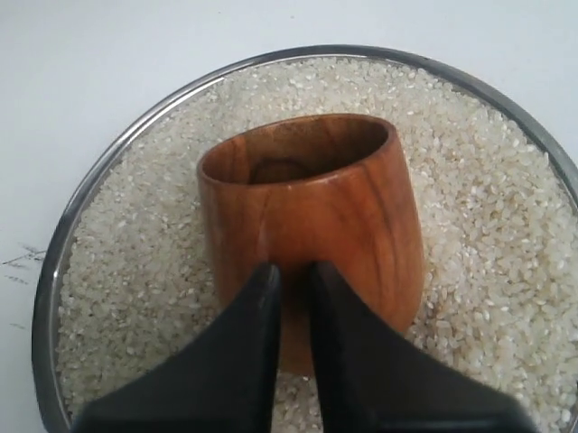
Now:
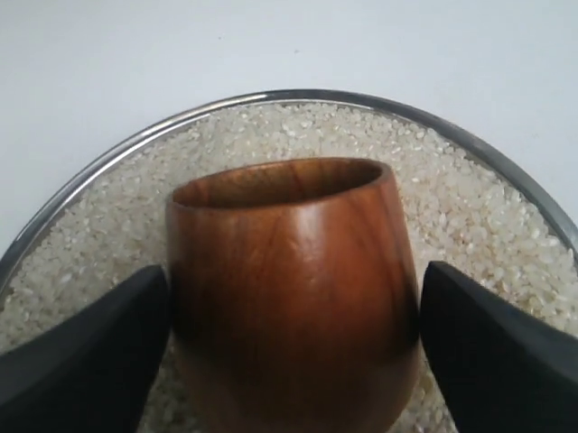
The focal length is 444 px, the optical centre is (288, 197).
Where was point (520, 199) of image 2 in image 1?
[502, 118]
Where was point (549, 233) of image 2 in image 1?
[527, 142]
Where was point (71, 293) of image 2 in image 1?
[128, 235]
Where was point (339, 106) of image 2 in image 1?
[337, 58]
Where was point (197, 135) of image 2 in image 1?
[215, 97]
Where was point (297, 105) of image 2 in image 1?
[300, 61]
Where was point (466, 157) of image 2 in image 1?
[453, 89]
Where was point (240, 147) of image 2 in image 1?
[257, 102]
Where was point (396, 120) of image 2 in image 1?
[389, 65]
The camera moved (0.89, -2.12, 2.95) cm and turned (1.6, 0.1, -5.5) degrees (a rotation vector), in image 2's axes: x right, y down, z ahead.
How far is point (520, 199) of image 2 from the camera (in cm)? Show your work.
Match in image 1: (502, 118)
Lens distortion: small
Corrected for the turn = (502, 118) rotated by (-1.6, -0.1, 5.5) degrees = (506, 151)
Disparity in y = 151 - 199 = -48 px
Pixels from centre = 151 - 197 = -46 px
Depth = (focal length * move down - pixels from centre * move ahead) / disparity = (444 * (-2.12) - (-46) * 2.95) / (-48) = (-941.28 - (-135.7)) / (-48) = -805.58 / (-48) = 16.8 cm
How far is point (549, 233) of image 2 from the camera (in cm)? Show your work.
Match in image 1: (527, 142)
Lens distortion: small
Corrected for the turn = (527, 142) rotated by (-1.6, -0.1, 5.5) degrees = (529, 178)
Disparity in y = 178 - 233 = -55 px
Pixels from centre = 178 - 197 = -19 px
Depth = (focal length * move down - pixels from centre * move ahead) / disparity = (444 * (-2.12) - (-19) * 2.95) / (-55) = (-941.28 - (-56.05)) / (-55) = -885.23 / (-55) = 16.1 cm
